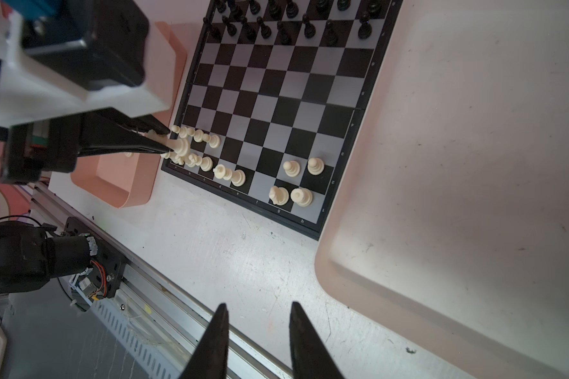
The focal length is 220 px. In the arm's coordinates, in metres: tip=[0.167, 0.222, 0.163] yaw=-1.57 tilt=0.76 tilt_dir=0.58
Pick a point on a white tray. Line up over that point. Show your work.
White tray: at (459, 166)
Spot straight below the gripper: (310, 269)
Error right in the picture ≈ 0.120 m
Error up in the picture ≈ 0.082 m
Picture right, in the arm's axes = (cos(yaw), sin(yaw)) = (cos(-1.57), sin(-1.57)) = (0.001, -1.000)
Picture up, in the arm's axes = (-sin(yaw), cos(yaw)) = (1.000, 0.001)
Move = error right × picture right + error up × picture up = 0.120 × (0.001, -1.000) + 0.082 × (1.000, 0.001) = (0.082, -0.120) m
Target = tip + move = (0.167, 0.222) + (0.082, -0.120) = (0.249, 0.102) m
Length of the move = √(0.082² + (-0.120)²) = 0.145 m
Lined up to begin with (within 0.02 m)? 0.145 ≥ 0.02, so no
